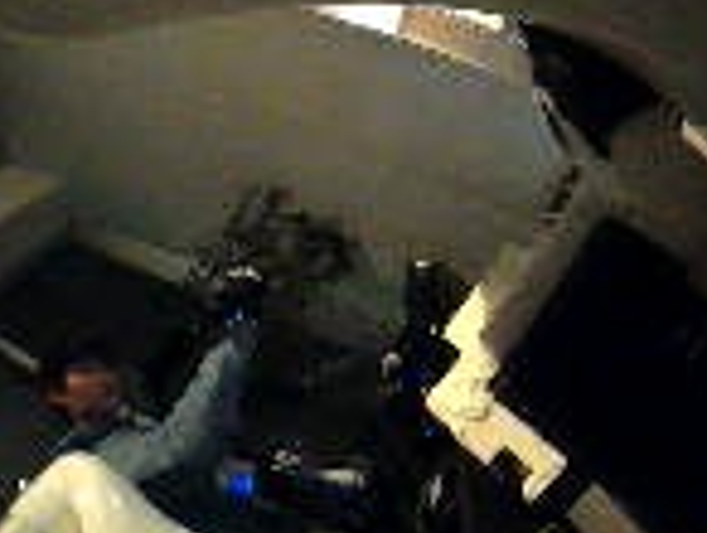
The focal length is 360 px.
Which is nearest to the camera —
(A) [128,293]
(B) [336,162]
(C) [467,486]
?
(C) [467,486]

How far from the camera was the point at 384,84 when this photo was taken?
1.715 m

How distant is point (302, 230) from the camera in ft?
6.993

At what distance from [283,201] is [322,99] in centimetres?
63.0

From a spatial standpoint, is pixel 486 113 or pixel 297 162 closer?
pixel 486 113

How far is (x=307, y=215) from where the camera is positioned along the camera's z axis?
6.986 feet

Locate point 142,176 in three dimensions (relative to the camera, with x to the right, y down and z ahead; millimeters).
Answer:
(-1432, -636, 2300)

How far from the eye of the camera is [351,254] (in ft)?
7.318

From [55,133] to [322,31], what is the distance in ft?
7.212

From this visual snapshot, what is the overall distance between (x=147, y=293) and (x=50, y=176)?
4.460ft

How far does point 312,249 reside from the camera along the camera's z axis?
2175 millimetres

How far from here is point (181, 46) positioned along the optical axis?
1.814 m

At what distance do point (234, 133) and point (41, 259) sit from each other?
193.9cm

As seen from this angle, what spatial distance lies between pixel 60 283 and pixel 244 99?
1.874 meters

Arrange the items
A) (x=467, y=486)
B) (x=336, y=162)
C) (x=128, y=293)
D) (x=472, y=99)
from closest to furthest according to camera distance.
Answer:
1. (x=467, y=486)
2. (x=472, y=99)
3. (x=336, y=162)
4. (x=128, y=293)

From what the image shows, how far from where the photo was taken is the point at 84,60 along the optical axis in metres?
1.949

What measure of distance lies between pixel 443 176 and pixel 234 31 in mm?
1345

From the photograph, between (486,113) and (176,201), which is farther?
(176,201)

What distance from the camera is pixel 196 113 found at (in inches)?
78.74

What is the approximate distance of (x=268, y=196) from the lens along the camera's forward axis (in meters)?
2.071

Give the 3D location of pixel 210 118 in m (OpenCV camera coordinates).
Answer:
(-0.823, -0.865, 1.998)

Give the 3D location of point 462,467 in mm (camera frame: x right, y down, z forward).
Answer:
(158, 290, 468)

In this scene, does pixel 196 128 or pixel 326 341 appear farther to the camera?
pixel 326 341
